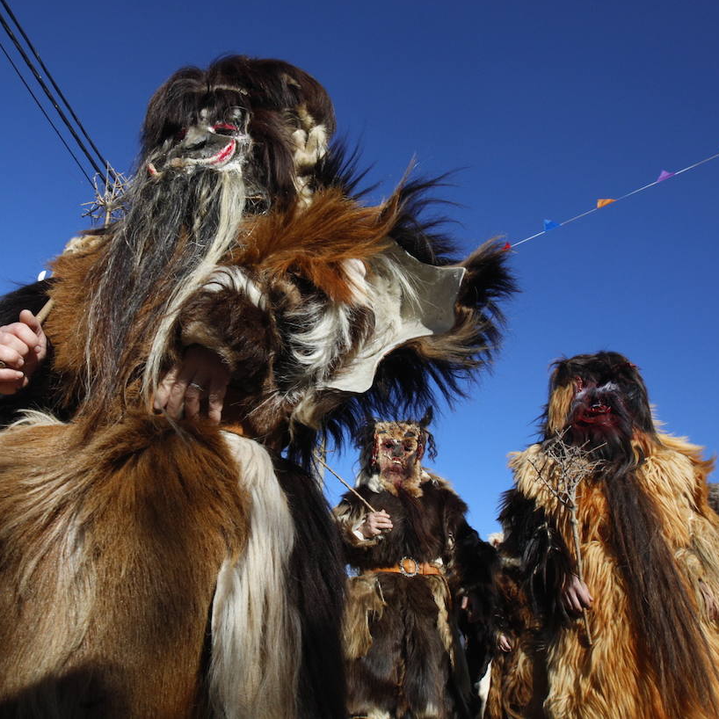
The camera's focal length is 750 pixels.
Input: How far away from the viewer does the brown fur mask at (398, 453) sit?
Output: approx. 345 cm
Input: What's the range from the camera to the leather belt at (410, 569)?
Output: approx. 314 cm
